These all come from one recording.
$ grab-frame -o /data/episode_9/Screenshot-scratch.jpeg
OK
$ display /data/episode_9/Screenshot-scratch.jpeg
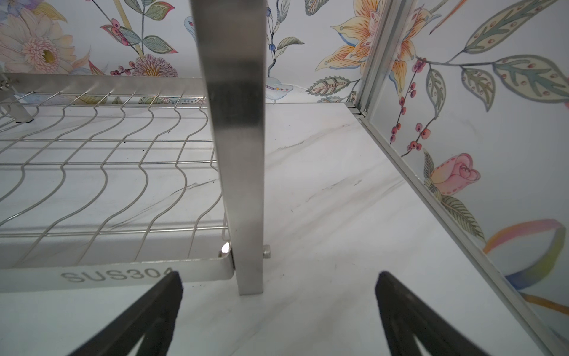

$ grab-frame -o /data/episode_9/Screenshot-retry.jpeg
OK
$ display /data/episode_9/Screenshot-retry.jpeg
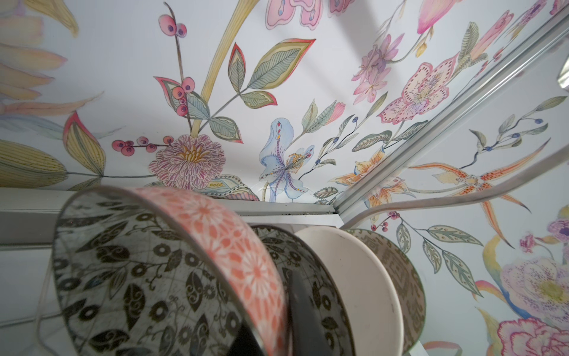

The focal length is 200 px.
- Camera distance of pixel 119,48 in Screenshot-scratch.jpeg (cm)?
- 38 cm
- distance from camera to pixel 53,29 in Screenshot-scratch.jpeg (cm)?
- 35 cm
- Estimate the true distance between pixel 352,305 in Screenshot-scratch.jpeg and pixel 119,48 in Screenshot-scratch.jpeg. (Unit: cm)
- 53 cm
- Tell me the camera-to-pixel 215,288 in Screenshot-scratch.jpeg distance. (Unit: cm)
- 17 cm
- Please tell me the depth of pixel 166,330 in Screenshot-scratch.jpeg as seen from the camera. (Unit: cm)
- 8 cm
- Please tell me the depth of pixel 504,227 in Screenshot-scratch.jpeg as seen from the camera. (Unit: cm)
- 24 cm
